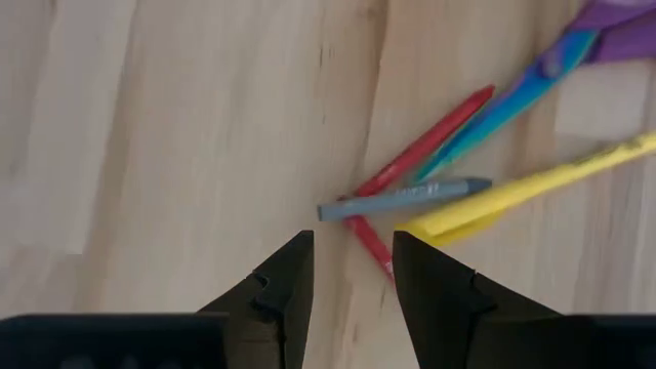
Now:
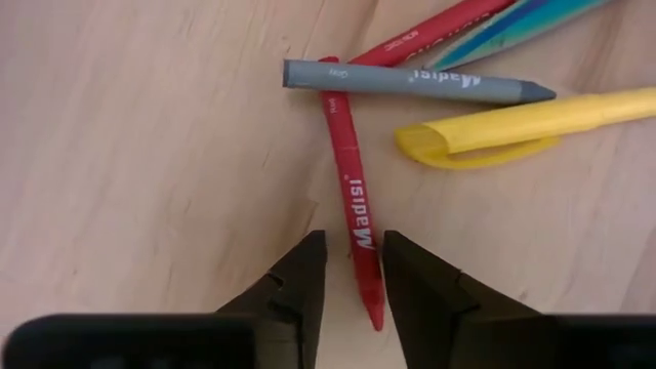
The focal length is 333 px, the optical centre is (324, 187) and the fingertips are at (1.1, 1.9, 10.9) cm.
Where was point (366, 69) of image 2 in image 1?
[367, 198]
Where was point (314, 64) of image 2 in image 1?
[334, 204]
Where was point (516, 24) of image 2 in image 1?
[455, 147]
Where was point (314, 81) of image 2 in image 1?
[337, 214]
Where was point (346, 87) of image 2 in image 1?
[358, 213]
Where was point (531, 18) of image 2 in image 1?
[465, 143]
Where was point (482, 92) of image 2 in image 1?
[443, 193]
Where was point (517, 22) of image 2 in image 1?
[456, 146]
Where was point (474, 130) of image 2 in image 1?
[442, 219]
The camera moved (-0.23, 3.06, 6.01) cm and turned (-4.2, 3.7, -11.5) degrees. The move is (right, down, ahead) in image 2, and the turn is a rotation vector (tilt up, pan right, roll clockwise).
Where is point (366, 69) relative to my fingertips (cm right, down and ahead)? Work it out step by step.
In image 1: (367, 198)
Lens distortion: small
With the camera's turn undone = (367, 198) rotated by (4.2, -3.7, 11.5) degrees = (345, 180)
Shift in y = 180 - 69 = 111 px
Pixels from centre = 180 - 187 = -7 px
Depth = (focal length · move down - pixels from centre · move ahead) / shift = (333 · 3.06 - (-7) · 6.01) / 111 = (1018.98 - (-42.07)) / 111 = 1061.05 / 111 = 9.6 cm
Right of the camera = (x - centre x) · depth / focal length = (366 - 324) · 9.6 / 333 = 1.2 cm
Down from the camera = (y - centre y) · depth / focal length = (69 - 187) · 9.6 / 333 = -3.4 cm
From the fingertips = (right, down, depth) - fingertips = (1.2, -3.4, 9.6) - (1.1, 1.9, 10.9) = (0.1, -5.3, -1.3) cm
If I closed now, would that point be between the fingertips? no
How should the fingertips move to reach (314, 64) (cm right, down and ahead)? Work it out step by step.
In image 1: (334, 204)
Lens distortion: small
With the camera's turn undone = (334, 204) rotated by (4.2, -3.7, 11.5) degrees = (311, 179)
Shift in y = 179 - 64 = 115 px
Pixels from centre = 179 - 187 = -8 px
Depth = (focal length · move down - pixels from centre · move ahead) / shift = (333 · 3.06 - (-8) · 6.01) / 115 = (1018.98 - (-48.08)) / 115 = 1067.06 / 115 = 9.3 cm
Right of the camera = (x - centre x) · depth / focal length = (314 - 324) · 9.3 / 333 = -0.3 cm
Down from the camera = (y - centre y) · depth / focal length = (64 - 187) · 9.3 / 333 = -3.4 cm
From the fingertips = (right, down, depth) - fingertips = (-0.3, -3.4, 9.3) - (1.1, 1.9, 10.9) = (-1.4, -5.3, -1.6) cm
If I closed now, would that point be between the fingertips? no
